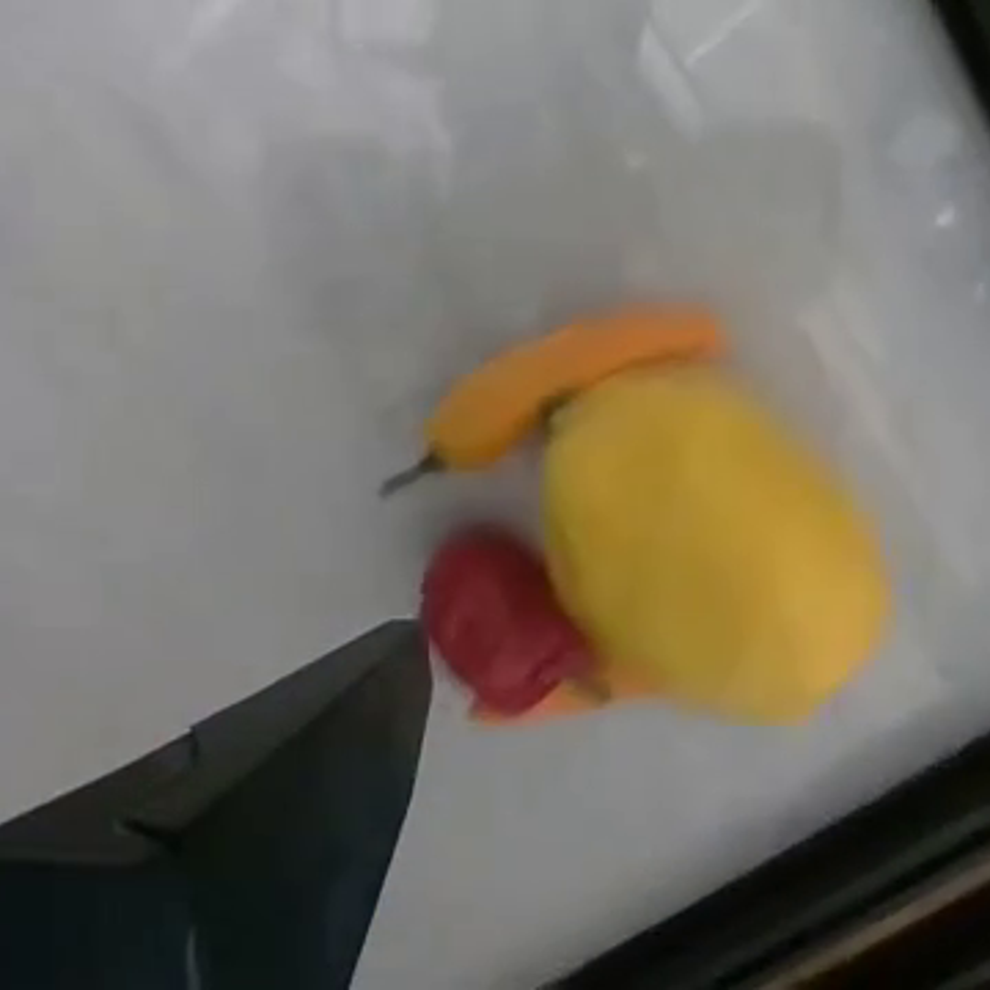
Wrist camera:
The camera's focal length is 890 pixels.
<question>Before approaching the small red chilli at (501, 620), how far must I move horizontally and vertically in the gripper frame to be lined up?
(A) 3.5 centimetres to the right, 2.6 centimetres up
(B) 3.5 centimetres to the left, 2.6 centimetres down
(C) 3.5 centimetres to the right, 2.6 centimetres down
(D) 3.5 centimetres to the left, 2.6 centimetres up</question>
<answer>(B)</answer>
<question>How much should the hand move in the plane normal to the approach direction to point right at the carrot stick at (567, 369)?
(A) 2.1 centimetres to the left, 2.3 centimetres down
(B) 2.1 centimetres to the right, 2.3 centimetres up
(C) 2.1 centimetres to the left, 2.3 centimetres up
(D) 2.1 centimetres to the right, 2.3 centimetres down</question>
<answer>(C)</answer>
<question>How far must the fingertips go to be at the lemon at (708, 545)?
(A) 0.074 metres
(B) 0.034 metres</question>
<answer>(B)</answer>
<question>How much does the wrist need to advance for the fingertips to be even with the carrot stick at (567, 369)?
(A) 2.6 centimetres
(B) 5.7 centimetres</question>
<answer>(B)</answer>
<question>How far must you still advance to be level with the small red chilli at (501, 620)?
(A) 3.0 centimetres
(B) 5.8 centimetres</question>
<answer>(B)</answer>
